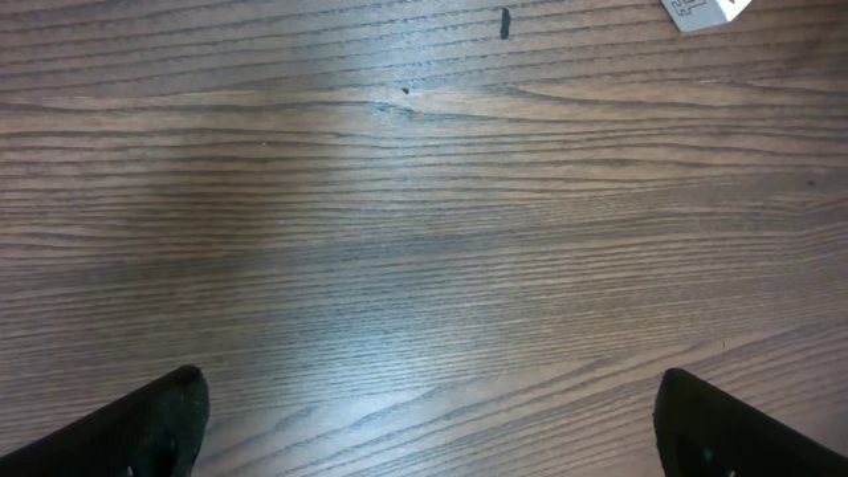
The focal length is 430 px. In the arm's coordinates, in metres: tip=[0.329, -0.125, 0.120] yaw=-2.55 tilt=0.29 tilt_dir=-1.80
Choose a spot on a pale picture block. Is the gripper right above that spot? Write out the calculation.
Pale picture block: at (690, 20)
Where the gripper would land: (369, 241)
Gap right in the picture ≈ 0.157 m
Gap up in the picture ≈ 0.109 m
Picture right, in the arm's axes = (cos(yaw), sin(yaw)) = (cos(-2.55), sin(-2.55)) = (-0.830, -0.558)
Picture up, in the arm's axes = (-sin(yaw), cos(yaw)) = (0.558, -0.830)
Move = gap right × picture right + gap up × picture up = 0.157 × (-0.830, -0.558) + 0.109 × (0.558, -0.830) = (-0.069, -0.178) m
New position = tip + move = (0.329, -0.125) + (-0.069, -0.178) = (0.260, -0.303) m
Distance to move = √((-0.069)² + (-0.178)²) = 0.191 m
Lined up (within 0.02 m)? 0.191 ≥ 0.02, so no
